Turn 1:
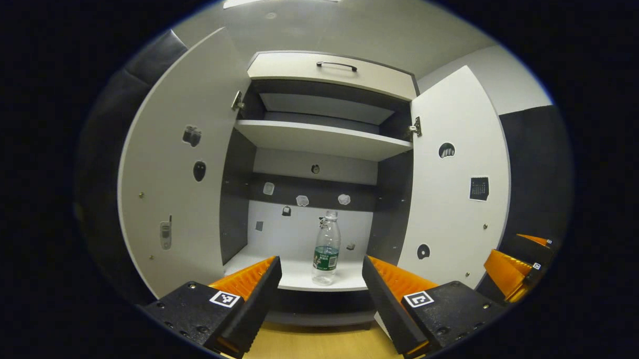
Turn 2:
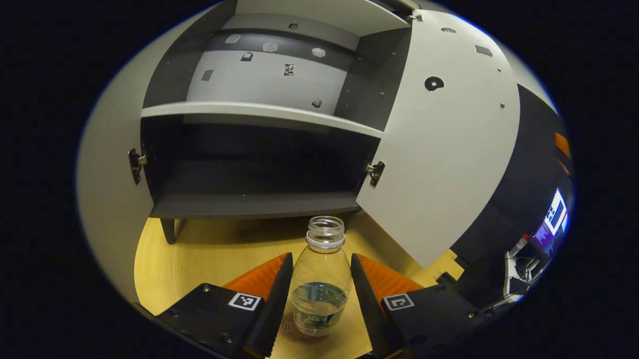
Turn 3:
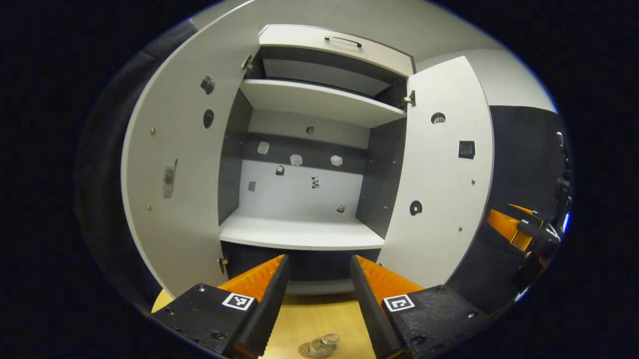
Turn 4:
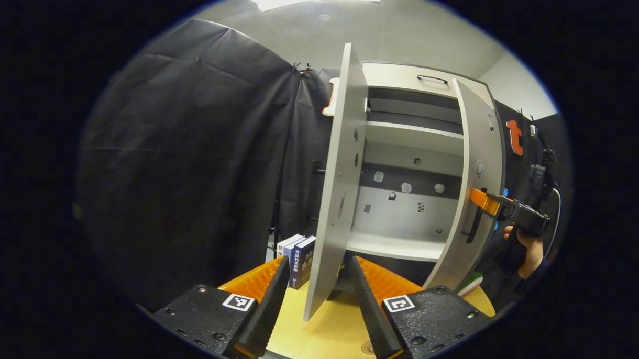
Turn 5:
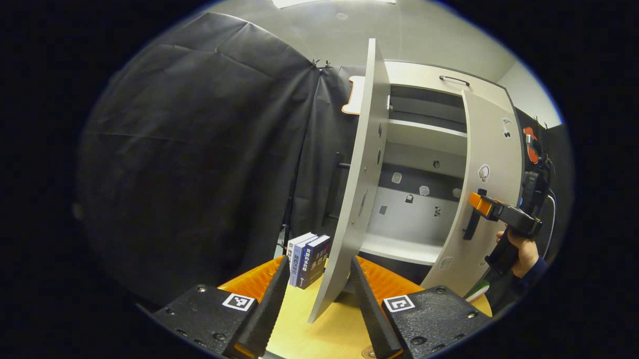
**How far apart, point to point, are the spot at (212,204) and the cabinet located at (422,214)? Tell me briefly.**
approx 80.5 centimeters

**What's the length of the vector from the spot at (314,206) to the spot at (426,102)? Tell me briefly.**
About 69.1 centimeters apart.

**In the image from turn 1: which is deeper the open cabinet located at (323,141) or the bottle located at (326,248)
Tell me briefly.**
The open cabinet is more distant.

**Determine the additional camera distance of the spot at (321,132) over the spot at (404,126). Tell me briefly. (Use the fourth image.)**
It's 24.6 centimeters farther away.

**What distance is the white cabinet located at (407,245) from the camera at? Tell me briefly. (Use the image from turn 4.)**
Roughly 47.1 centimeters from the viewpoint.

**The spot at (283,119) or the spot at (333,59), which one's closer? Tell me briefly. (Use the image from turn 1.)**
That's the spot at (333,59).

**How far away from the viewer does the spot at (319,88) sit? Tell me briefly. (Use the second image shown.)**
Somewhere near 44.6 centimeters.

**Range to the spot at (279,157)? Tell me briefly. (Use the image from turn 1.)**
It's roughly 59.7 centimeters from the lens.

